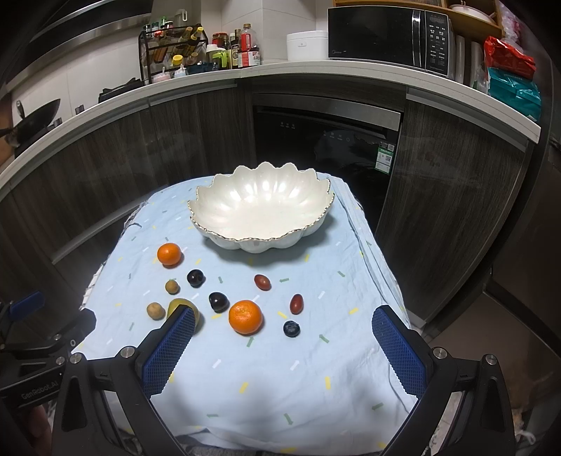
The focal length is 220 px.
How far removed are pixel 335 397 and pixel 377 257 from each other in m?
0.239

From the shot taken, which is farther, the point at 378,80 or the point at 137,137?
the point at 137,137

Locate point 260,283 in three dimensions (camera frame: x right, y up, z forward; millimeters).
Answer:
(-32, -59, 318)

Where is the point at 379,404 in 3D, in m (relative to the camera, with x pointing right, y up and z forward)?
(0.110, -0.183, 0.176)

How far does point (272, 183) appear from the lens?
0.508 meters

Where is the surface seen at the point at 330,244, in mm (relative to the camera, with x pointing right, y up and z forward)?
(86, -2, 383)

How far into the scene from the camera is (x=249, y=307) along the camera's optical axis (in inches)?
10.29

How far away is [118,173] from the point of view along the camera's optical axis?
21.64 inches

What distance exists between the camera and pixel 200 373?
22.2 cm

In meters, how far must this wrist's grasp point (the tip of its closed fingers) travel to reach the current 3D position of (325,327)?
0.167

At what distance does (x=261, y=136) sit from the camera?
2.630 feet

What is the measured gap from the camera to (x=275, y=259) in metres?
0.368

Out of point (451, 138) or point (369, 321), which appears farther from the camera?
point (451, 138)

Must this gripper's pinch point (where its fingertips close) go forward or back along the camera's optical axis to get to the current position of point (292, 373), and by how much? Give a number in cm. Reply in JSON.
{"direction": "forward", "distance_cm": 9.4}

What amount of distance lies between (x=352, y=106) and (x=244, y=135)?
0.523 m

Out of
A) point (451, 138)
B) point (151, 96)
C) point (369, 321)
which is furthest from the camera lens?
point (151, 96)

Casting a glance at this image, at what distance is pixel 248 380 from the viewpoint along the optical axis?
219 millimetres

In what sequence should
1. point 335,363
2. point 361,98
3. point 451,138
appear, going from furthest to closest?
point 361,98 > point 451,138 > point 335,363

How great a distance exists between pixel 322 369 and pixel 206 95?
86.4 centimetres

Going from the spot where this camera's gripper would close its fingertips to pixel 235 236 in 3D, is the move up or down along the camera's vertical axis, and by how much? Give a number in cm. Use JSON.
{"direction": "up", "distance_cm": 4.9}

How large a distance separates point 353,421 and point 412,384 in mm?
179

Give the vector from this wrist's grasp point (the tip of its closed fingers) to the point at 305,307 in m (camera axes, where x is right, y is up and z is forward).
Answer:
(0.032, -0.053, 0.167)

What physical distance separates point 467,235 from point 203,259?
1.990 ft

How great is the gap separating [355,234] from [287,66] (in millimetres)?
538

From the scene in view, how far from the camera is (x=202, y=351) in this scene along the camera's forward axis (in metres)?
0.246

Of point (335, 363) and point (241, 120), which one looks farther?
point (241, 120)

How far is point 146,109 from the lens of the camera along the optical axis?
1.655ft
